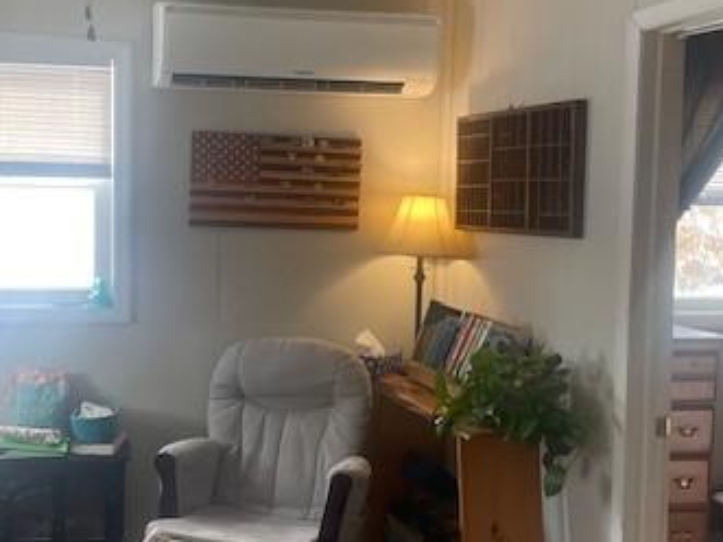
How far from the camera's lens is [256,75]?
13.9 ft

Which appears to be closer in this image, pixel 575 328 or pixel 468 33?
pixel 575 328

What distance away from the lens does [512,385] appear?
352cm

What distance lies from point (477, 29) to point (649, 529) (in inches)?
80.1

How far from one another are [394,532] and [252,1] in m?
2.11

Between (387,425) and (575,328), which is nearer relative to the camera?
(575,328)

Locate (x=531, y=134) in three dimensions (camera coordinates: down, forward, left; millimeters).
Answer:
(-460, 3892, -570)

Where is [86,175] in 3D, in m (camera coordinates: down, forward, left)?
(-0.37, 4.27, 1.06)

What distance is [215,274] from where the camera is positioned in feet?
14.5

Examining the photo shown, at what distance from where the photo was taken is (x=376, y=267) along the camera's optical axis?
15.2ft

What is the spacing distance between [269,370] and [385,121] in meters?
1.17

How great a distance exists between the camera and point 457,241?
4443 mm

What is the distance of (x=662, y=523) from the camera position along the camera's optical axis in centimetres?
344

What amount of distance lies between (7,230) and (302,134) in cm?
122

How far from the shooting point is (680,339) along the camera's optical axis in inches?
181

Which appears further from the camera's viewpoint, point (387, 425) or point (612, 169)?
point (387, 425)

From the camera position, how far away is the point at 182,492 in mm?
3857

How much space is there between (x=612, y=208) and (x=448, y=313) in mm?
1105

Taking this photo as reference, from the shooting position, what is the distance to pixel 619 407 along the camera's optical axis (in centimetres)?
344

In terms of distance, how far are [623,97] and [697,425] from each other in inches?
67.3

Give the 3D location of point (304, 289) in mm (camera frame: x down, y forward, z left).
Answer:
(75, 4539, 231)
